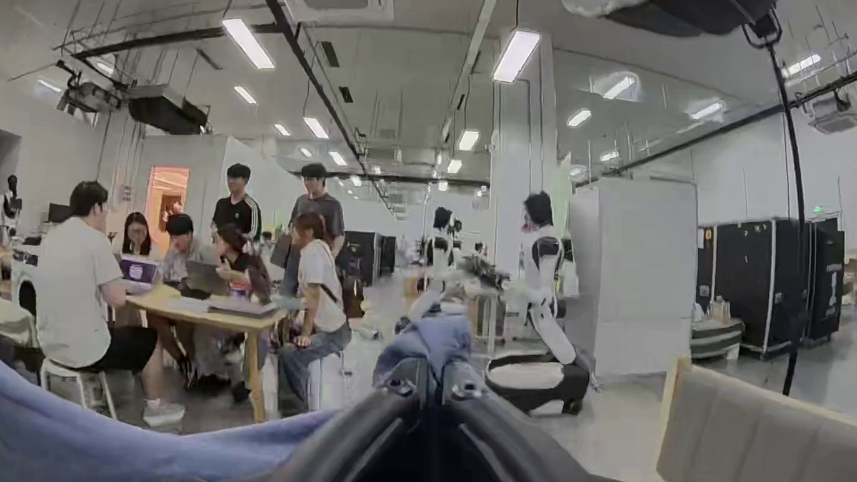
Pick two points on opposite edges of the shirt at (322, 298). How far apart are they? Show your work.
Actual span ≈ 55.1 cm
Edge pixels: (310, 243), (330, 332)
Span in pixels = √((330 - 310)² + (332 - 243)²) = 91 px
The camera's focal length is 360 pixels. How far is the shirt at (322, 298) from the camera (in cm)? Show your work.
Distance from the camera = focal length · actual span / span in pixels = 360 · 55.1 / 91 = 218.0 cm
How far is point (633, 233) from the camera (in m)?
2.69
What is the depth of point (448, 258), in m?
3.48
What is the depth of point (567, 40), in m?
5.92
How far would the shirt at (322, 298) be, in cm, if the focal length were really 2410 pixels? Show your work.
Distance from the camera = focal length · actual span / span in pixels = 2410 · 55.1 / 91 = 1459.2 cm
